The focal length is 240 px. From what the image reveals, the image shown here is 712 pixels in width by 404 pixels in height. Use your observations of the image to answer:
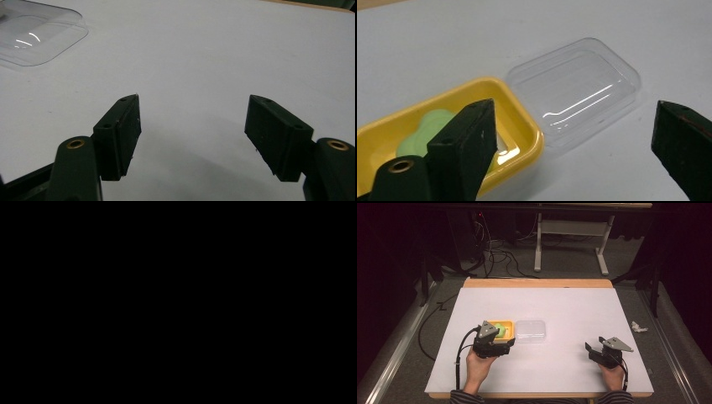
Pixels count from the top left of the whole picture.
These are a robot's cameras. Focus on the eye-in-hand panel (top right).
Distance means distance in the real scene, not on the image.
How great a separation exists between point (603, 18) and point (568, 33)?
8.9 cm

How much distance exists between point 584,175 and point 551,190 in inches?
1.80

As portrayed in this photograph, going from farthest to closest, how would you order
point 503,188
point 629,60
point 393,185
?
point 629,60 > point 503,188 > point 393,185

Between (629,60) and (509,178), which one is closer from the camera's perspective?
(509,178)

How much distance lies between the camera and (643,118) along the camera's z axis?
341 millimetres

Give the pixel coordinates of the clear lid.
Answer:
(577,87)

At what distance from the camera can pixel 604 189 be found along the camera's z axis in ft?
0.932

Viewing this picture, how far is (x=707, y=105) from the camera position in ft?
1.151

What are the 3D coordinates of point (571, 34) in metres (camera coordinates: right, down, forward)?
(0.071, -0.125, 0.447)

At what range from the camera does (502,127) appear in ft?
1.081

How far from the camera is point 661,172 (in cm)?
29.2

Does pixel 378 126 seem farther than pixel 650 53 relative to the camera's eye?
No

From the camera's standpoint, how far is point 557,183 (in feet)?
0.955

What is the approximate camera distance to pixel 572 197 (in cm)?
28.1

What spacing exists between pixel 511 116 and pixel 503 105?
0.069 ft

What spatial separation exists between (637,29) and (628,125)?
0.225 metres

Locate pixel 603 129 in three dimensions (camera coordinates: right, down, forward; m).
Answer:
(0.098, 0.041, 0.331)

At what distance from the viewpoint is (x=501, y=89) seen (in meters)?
0.325

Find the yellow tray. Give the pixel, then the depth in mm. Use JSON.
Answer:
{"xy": [531, 134], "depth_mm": 288}
